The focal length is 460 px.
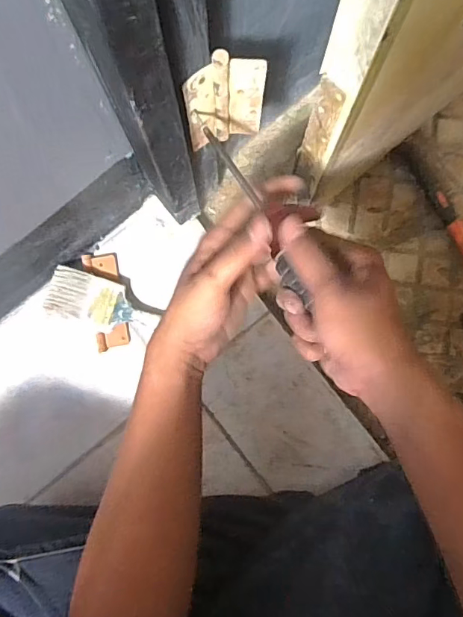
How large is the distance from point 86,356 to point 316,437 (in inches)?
11.88

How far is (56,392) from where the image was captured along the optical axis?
0.580 meters

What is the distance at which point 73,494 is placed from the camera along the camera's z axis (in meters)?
0.555

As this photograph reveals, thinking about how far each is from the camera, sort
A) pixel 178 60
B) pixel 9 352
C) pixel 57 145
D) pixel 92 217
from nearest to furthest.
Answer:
pixel 178 60 < pixel 57 145 < pixel 92 217 < pixel 9 352

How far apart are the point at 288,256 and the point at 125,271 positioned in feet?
1.013

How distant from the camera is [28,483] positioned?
56.3 cm

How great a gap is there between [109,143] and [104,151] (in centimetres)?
1.1

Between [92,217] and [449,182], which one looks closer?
[92,217]

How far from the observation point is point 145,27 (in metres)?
0.251

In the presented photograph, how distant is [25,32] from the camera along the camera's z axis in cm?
26.8

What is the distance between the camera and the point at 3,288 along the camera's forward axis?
0.528 metres

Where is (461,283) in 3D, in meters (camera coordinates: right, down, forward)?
(0.298, -0.032, 0.611)

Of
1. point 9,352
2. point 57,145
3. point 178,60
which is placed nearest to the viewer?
point 178,60

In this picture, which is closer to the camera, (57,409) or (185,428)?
(185,428)

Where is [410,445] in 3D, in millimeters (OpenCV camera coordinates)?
(122, 94, 319)

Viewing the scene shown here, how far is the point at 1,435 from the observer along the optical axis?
0.577 metres

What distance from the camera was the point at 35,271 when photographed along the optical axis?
0.542 m

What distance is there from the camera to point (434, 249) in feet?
2.035

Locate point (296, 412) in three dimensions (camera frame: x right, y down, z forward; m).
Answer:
(0.079, 0.130, 0.575)

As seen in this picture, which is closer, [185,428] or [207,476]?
[185,428]

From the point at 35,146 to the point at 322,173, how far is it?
0.265 metres

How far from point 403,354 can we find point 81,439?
418 mm

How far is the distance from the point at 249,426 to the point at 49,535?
0.850 feet
